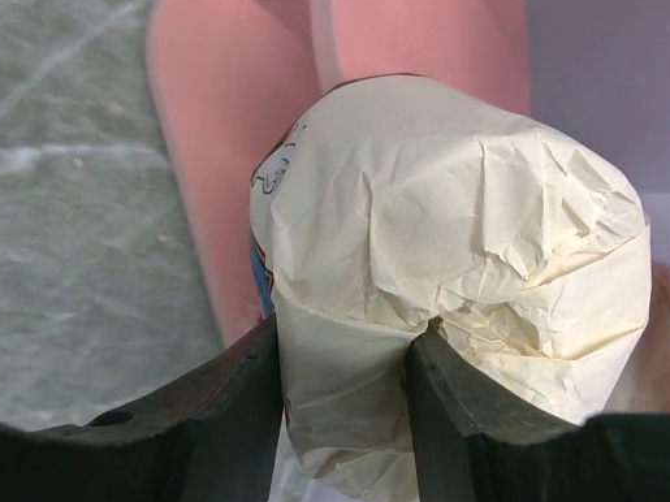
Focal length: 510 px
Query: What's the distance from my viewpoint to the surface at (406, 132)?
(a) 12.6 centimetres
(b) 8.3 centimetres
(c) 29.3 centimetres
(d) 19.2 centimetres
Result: a
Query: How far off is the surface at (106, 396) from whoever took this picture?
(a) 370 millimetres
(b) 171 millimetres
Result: a
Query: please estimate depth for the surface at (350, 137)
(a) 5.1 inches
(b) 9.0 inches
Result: a
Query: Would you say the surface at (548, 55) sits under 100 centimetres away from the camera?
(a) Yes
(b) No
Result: a
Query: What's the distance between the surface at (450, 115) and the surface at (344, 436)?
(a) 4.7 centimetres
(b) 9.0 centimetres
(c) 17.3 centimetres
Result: b
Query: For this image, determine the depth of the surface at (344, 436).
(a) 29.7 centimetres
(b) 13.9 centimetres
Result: b
